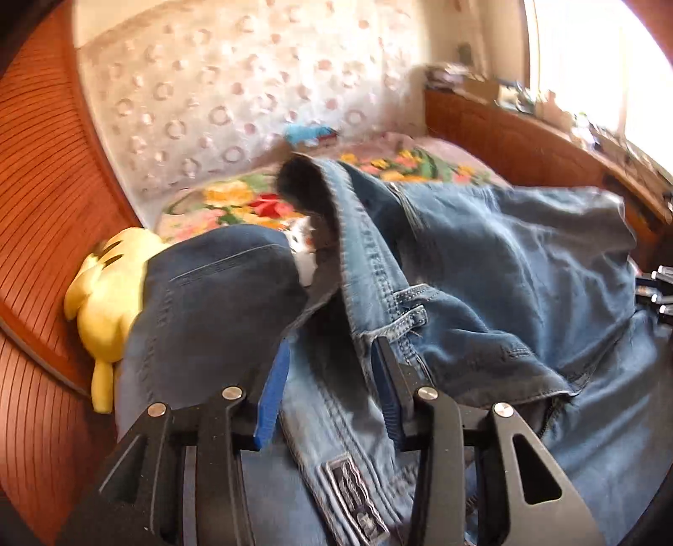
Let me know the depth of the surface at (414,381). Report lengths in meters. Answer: 0.081
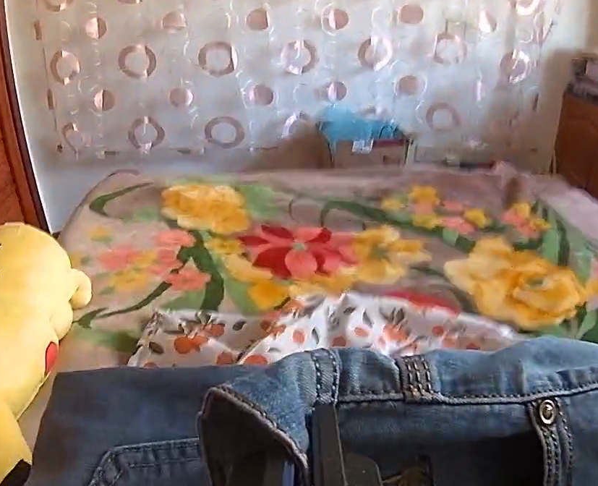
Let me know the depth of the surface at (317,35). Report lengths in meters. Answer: 1.627
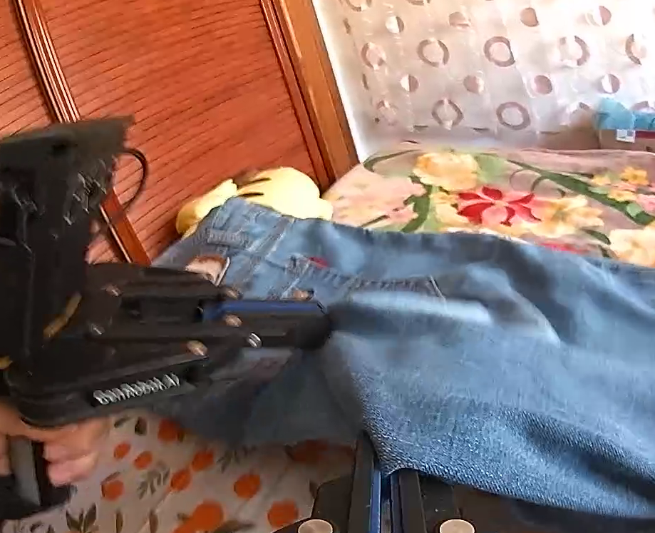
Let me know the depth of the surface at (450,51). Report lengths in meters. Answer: 1.804
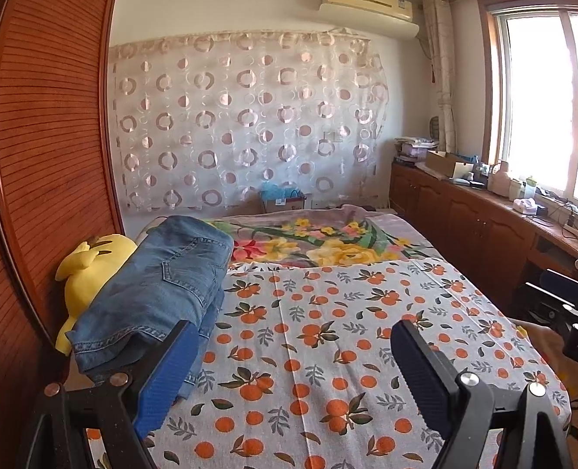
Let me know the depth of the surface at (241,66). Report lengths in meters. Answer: 1.635
